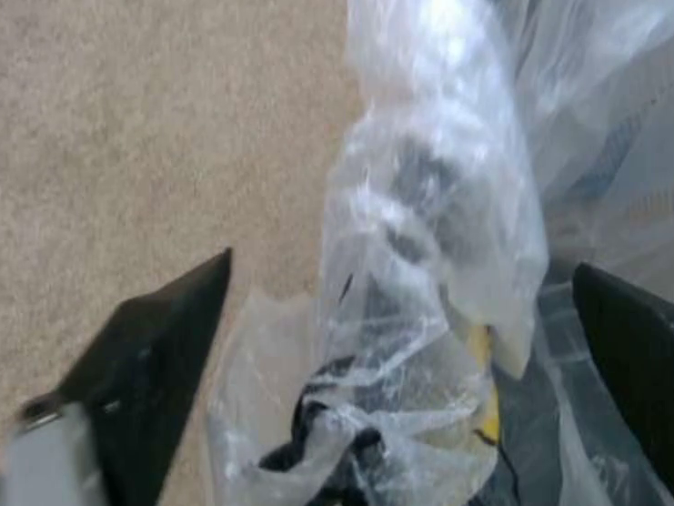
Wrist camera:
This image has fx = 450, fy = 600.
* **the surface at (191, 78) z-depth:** 376 millimeters
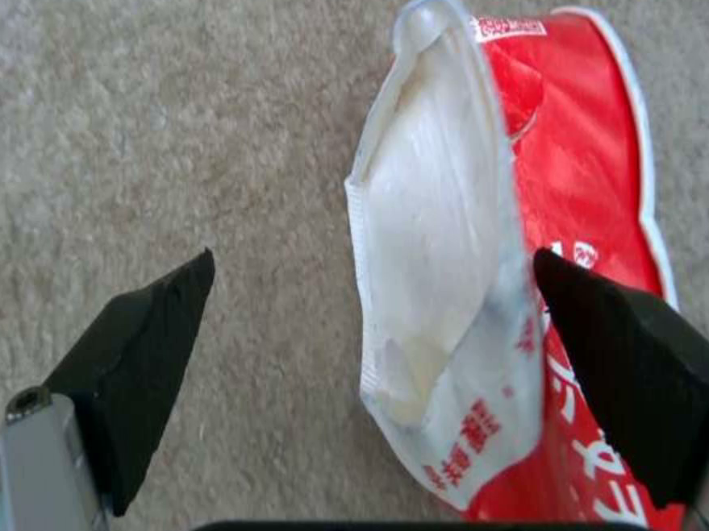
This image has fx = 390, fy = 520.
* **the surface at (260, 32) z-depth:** 158 millimeters
